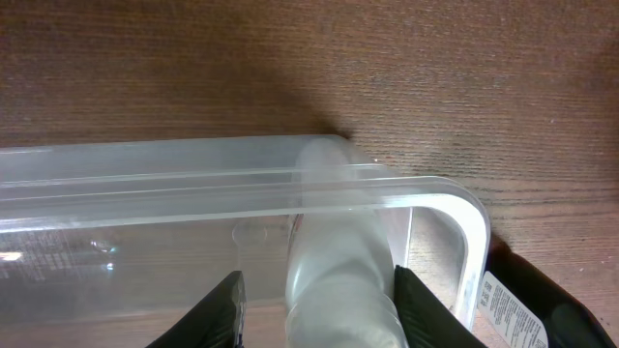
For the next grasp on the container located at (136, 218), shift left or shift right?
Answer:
left
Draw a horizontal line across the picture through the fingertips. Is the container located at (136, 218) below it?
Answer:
no
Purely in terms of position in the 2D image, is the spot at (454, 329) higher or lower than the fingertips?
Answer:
lower
